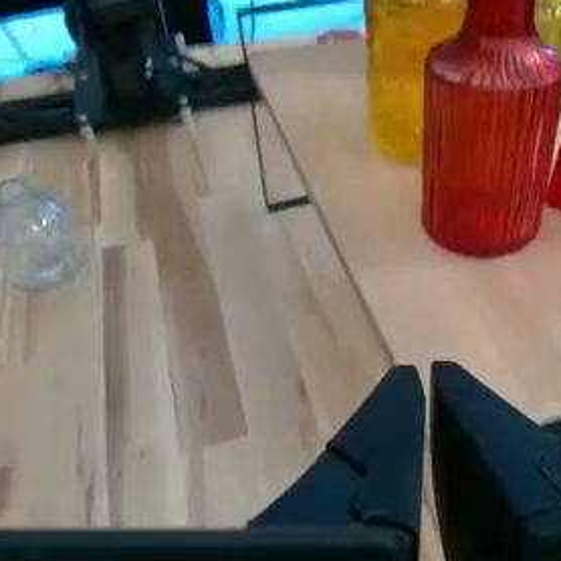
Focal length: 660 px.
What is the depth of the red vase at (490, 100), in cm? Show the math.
Actual span ≈ 5.8 cm
Opposite edges: (427, 89), (560, 114)
Span in pixels = √((560 - 427)² + (114 - 89)²) = 135 px
Distance from the camera = focal length · actual span / span in pixels = 660 · 5.8 / 135 = 28.4 cm
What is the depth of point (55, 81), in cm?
79.9
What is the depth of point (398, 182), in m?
0.366
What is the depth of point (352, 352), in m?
0.469
